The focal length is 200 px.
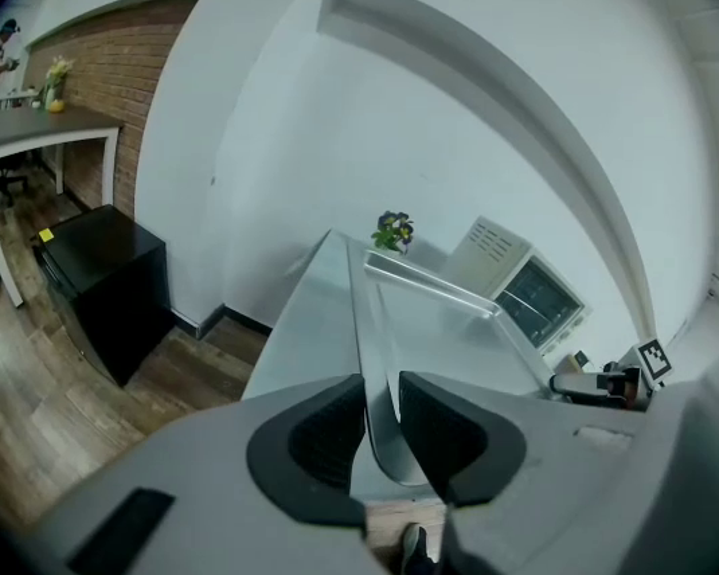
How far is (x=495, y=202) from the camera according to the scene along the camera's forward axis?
61.8 centimetres

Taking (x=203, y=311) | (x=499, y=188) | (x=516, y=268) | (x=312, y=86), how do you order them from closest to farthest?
1. (x=516, y=268)
2. (x=312, y=86)
3. (x=499, y=188)
4. (x=203, y=311)

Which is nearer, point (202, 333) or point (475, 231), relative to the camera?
point (475, 231)

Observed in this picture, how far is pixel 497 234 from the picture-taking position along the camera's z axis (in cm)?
41.9

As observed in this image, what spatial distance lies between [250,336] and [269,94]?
103.7 cm

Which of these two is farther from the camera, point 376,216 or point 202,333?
point 202,333

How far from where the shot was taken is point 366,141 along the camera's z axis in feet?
1.861

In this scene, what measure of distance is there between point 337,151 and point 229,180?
0.376m

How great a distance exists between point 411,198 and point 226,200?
2.145 feet

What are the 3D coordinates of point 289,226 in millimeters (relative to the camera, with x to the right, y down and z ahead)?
(-271, -230, 744)

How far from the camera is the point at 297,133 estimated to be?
567 millimetres

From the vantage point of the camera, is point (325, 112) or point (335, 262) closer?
point (335, 262)

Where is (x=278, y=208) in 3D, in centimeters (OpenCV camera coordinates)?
(-30.7, -28.9, 71.0)

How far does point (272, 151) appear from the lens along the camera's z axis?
60.2cm

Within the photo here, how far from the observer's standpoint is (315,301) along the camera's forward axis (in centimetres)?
33.3

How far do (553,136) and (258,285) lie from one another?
1.376 m

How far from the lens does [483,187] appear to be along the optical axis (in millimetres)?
597

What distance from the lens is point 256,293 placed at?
0.924 m

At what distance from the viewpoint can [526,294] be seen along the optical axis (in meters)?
0.592

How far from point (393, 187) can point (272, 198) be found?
1.460 ft

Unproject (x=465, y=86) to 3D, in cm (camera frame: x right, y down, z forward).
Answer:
(33.1, -65.8, 42.3)

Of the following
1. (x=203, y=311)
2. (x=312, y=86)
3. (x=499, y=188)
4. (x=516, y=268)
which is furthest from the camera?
(x=203, y=311)

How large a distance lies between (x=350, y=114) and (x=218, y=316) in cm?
106.3
